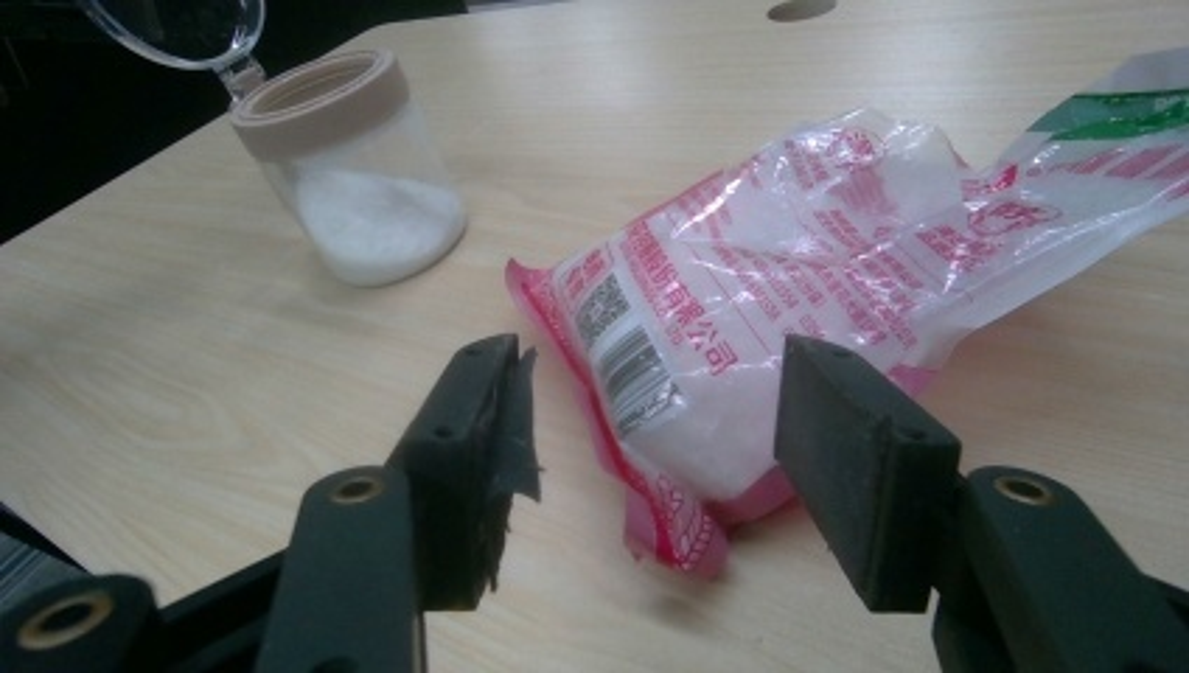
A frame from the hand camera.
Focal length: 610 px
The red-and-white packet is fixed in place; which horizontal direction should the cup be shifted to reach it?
right

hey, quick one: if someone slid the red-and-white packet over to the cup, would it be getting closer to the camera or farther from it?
farther

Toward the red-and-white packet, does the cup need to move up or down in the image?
down

